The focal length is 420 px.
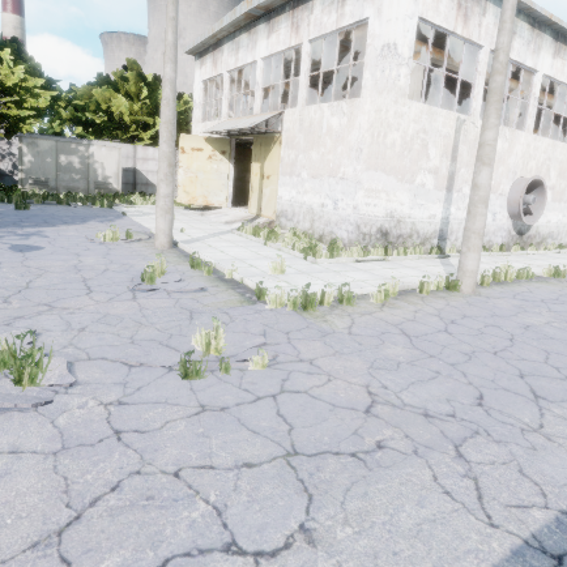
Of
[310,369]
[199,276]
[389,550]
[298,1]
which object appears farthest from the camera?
[298,1]

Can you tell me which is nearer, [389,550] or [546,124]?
[389,550]

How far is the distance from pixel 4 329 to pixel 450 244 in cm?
1485

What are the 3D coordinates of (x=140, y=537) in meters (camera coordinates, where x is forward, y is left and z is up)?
(2.95, 0.91, -1.63)

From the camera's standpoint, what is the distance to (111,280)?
29.1 feet

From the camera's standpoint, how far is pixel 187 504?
3229 millimetres

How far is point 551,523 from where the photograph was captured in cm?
320

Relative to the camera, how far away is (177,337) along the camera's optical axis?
619cm

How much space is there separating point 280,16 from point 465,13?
8226 millimetres

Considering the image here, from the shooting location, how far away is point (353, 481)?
354 centimetres

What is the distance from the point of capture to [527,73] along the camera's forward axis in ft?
76.4

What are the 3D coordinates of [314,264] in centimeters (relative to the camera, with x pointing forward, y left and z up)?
(1210, -93, 59)

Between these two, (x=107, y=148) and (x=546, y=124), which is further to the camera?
(x=546, y=124)

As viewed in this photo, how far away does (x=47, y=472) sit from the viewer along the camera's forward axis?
3.49 meters

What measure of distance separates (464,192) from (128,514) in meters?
16.2

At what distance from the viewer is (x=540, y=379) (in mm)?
5611

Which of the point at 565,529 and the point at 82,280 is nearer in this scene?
the point at 565,529

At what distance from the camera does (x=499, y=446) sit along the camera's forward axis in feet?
13.4

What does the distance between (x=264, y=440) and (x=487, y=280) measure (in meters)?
9.17

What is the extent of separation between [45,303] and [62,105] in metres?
34.7

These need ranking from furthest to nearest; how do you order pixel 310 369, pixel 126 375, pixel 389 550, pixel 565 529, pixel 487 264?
1. pixel 487 264
2. pixel 310 369
3. pixel 126 375
4. pixel 565 529
5. pixel 389 550

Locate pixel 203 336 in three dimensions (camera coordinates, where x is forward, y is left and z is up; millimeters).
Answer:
(5699, 1034, -671)

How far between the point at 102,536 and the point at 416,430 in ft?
9.33
